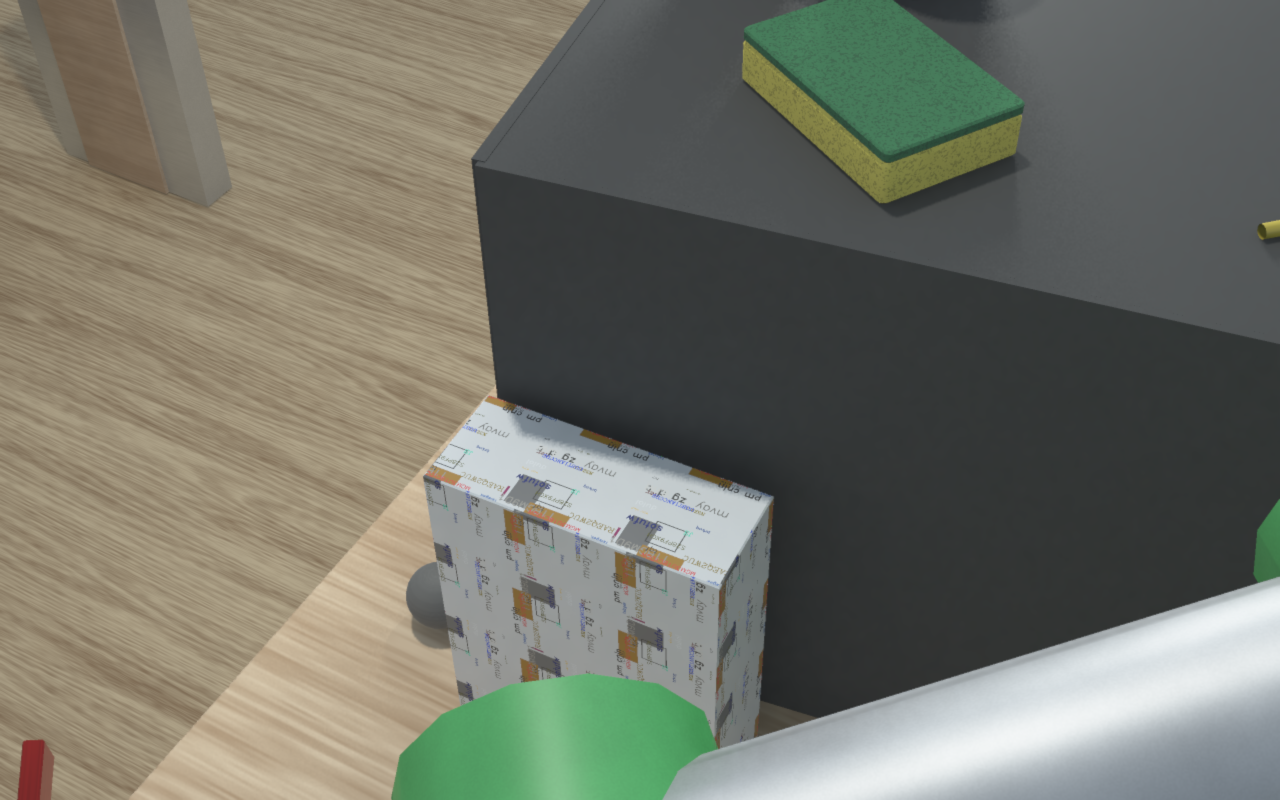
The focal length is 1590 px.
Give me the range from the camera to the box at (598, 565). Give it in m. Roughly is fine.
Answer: Estimated at 0.74 m.
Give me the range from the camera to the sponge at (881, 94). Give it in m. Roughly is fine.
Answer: Estimated at 0.69 m.
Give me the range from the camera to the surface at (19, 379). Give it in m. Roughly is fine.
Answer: Estimated at 2.31 m.
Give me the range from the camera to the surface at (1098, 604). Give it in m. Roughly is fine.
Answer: Estimated at 0.75 m.
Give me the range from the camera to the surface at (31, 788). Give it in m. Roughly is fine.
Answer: Estimated at 0.44 m.
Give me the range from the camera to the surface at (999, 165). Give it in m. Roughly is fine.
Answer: Estimated at 0.70 m.
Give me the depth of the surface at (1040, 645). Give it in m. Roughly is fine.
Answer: The camera is 0.79 m from the surface at (1040, 645).
